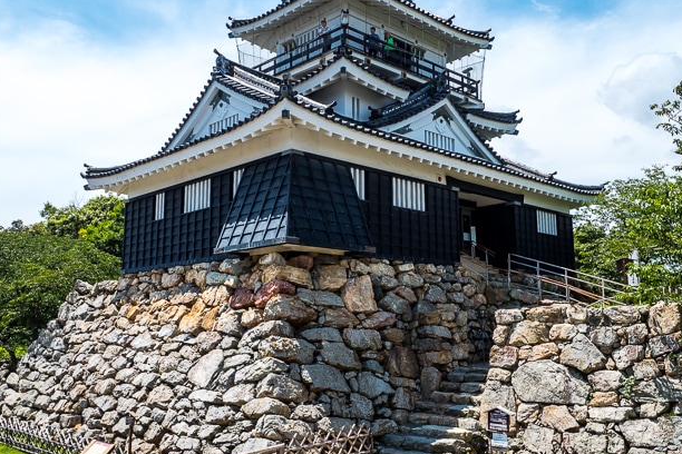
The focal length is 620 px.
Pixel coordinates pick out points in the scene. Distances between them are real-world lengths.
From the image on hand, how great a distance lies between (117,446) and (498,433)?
751 centimetres

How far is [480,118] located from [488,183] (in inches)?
200

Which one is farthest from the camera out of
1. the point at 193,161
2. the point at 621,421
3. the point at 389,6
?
the point at 389,6

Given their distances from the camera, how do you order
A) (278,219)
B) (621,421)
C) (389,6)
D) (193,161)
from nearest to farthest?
(621,421) → (278,219) → (193,161) → (389,6)

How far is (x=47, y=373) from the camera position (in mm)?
18092

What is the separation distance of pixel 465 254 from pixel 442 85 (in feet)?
18.1

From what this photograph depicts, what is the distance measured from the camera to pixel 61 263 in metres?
24.2

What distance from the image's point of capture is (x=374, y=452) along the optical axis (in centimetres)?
1182

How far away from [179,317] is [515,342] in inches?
308

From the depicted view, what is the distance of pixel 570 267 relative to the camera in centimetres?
2007

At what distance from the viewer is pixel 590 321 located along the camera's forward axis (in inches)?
452

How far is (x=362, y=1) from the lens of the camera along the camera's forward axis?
21.8 meters

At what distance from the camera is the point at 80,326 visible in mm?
18538

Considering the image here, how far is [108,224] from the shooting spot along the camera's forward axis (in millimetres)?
33380

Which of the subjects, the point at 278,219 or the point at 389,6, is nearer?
the point at 278,219

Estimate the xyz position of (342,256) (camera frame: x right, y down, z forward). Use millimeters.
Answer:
(42, 672, 14195)

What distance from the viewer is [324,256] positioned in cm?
1406

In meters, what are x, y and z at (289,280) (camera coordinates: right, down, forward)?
(-1.10, 1.15, 13.30)

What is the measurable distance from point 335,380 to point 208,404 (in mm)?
2610

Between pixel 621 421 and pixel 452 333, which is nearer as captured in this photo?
pixel 621 421

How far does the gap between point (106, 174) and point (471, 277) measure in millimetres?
10683

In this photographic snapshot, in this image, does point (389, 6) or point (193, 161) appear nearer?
point (193, 161)

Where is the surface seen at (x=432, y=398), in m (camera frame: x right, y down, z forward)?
(2.04, 3.81, 13.70)
